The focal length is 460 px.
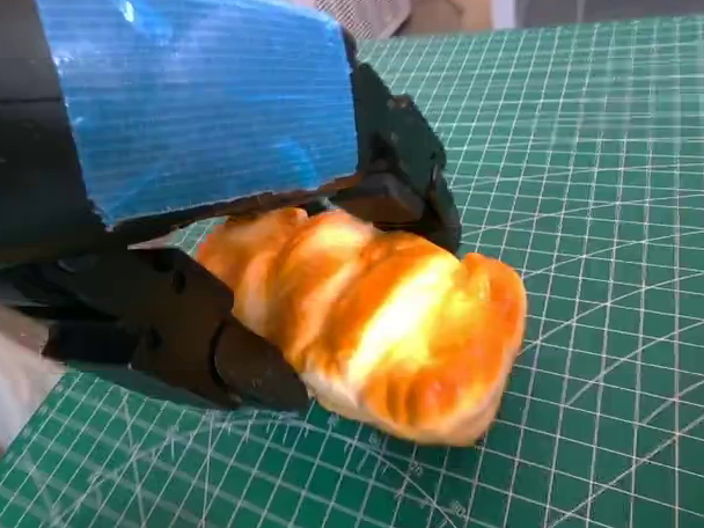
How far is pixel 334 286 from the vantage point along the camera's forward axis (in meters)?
0.117

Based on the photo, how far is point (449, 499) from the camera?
12.6 cm

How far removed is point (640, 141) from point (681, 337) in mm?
93

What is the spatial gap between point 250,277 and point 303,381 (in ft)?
0.104

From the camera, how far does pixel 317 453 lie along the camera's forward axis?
14.5 centimetres

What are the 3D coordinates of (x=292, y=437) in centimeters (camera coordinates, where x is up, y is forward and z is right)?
(-5.7, 15.0, -2.0)

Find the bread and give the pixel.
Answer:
(378, 314)

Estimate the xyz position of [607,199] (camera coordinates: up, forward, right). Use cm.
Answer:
(2.5, 17.5, 9.9)

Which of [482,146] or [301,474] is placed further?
[482,146]

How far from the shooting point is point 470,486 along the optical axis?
4.98 inches

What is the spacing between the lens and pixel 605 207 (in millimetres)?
173

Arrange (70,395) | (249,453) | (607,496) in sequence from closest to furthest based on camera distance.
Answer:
(607,496) < (249,453) < (70,395)

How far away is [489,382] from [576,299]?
6.9cm

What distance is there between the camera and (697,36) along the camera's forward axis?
0.221 m

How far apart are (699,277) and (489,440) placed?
8.8 centimetres

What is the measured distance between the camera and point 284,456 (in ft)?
0.481

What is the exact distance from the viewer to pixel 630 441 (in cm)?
12.3

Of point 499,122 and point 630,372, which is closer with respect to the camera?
point 630,372
